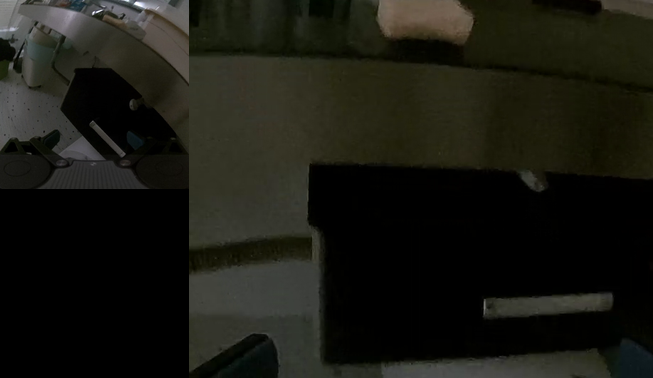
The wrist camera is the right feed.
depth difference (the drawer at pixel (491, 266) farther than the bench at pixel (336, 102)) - 191 mm
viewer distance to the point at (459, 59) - 308 mm
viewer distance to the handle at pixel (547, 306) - 518 mm
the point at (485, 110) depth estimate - 315 mm
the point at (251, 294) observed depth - 1048 mm
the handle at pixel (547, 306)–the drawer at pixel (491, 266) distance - 84 mm
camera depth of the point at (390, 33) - 312 mm
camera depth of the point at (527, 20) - 411 mm
